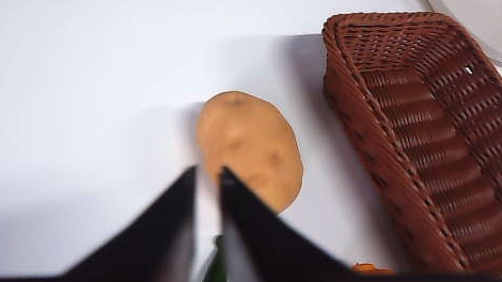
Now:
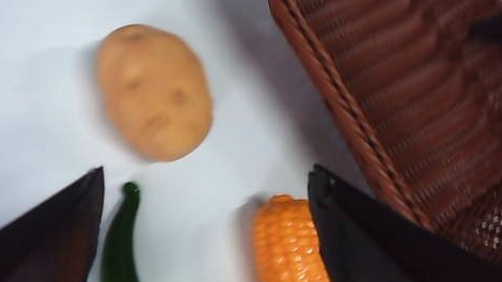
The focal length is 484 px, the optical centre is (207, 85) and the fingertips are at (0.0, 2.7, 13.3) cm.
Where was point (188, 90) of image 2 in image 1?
[283, 153]
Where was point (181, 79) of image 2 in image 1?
[277, 143]
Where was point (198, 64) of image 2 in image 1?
[291, 131]
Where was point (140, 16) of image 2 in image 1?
[236, 84]
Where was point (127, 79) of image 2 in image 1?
[230, 139]
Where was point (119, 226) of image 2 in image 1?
[214, 275]
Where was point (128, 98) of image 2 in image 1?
[230, 157]
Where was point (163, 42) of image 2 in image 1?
[262, 108]
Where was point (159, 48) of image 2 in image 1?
[258, 114]
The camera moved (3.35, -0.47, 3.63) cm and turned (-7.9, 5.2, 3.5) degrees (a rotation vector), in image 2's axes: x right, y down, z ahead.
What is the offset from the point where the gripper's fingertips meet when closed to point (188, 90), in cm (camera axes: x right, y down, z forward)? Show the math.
Same point in image 1: (283, 153)
Lens distortion: small
With the camera's turn undone = (283, 153) rotated by (7.9, -5.2, -3.5) degrees = (240, 82)
Shift in x = 240 - 188 = 52 px
Pixels from centre = 240 - 207 = 33 px
Depth = (focal length * move right - pixels from centre * move ahead) / shift = (484 * 3.35 - 33 * 3.63) / 52 = (1621.4 - 119.79) / 52 = 1501.61 / 52 = 28.9 cm
Right of the camera = (x - centre x) * depth / focal length = (188 - 207) * 28.9 / 484 = -1.1 cm
Down from the camera = (y - centre y) * depth / focal length = (90 - 85) * 28.9 / 484 = 0.3 cm
From the fingertips = (right, down, depth) - fingertips = (-1.1, 0.3, 28.9) - (0.0, 2.7, 13.3) = (-1.1, -2.4, 15.6) cm
Between the fingers? no
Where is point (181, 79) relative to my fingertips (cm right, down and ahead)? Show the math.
Same point in image 1: (277, 143)
Lens distortion: small
With the camera's turn undone = (277, 143) rotated by (7.9, -5.2, -3.5) degrees = (234, 73)
Shift in x = 234 - 181 = 53 px
Pixels from centre = 234 - 207 = 27 px
Depth = (focal length * move right - pixels from centre * move ahead) / shift = (484 * 3.35 - 27 * 3.63) / 53 = (1621.4 - 98.01) / 53 = 1523.39 / 53 = 28.7 cm
Right of the camera = (x - centre x) * depth / focal length = (181 - 207) * 28.7 / 484 = -1.5 cm
Down from the camera = (y - centre y) * depth / focal length = (79 - 85) * 28.7 / 484 = -0.4 cm
From the fingertips = (right, down, depth) - fingertips = (-1.5, -0.4, 28.7) - (0.0, 2.7, 13.3) = (-1.5, -3.1, 15.4) cm
Between the fingers? no
